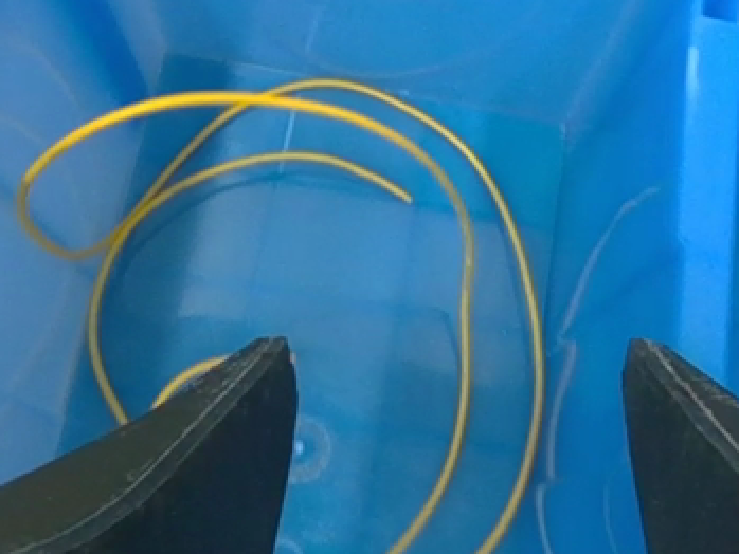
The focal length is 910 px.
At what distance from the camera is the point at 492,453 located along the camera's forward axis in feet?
0.824

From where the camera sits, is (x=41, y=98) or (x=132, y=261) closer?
(x=41, y=98)

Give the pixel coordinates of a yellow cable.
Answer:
[536,366]

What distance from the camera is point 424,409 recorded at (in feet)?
0.835

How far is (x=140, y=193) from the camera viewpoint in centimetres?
27.0

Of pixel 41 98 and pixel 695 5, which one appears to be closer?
pixel 695 5

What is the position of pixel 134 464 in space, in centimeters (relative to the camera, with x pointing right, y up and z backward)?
(-2.4, -1.9, -9.6)

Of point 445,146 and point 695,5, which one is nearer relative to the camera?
point 695,5

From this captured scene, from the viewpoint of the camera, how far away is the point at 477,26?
235 millimetres

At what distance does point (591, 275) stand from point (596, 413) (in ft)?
0.120

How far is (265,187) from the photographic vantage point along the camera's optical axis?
27.1cm

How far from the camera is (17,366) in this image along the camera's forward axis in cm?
21.6

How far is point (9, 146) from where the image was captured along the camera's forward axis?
19.2 cm

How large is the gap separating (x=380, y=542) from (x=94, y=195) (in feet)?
0.386

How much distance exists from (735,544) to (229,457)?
0.058 m

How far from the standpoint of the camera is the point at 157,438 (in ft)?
0.340

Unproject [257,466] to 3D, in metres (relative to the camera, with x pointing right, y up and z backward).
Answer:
(-0.015, -0.025, -0.124)

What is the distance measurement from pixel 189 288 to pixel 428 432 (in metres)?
0.078
